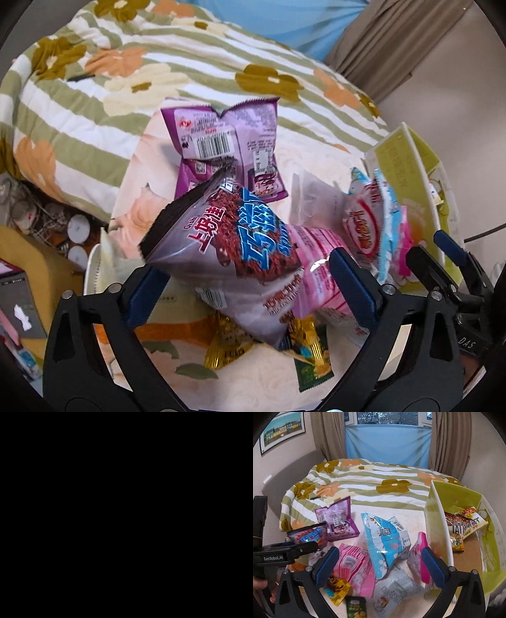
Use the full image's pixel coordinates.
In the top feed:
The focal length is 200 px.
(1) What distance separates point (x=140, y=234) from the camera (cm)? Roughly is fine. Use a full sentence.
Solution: Point (x=140, y=234) has a depth from the camera of 17cm.
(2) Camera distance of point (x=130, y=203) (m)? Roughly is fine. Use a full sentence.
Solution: The estimated depth of point (x=130, y=203) from the camera is 0.17m.
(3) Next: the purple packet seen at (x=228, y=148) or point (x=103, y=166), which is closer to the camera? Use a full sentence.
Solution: Looking at the purple packet seen at (x=228, y=148) and point (x=103, y=166), what sits nearer the lens is the purple packet seen at (x=228, y=148).
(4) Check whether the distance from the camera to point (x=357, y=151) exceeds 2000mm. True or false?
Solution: false
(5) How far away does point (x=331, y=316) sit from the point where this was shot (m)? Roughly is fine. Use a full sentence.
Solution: In camera coordinates, point (x=331, y=316) has a depth of 0.19m.
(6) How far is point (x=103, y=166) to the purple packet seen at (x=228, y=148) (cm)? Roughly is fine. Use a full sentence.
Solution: Measured in 3D, the distance from point (x=103, y=166) to the purple packet seen at (x=228, y=148) is 38cm.
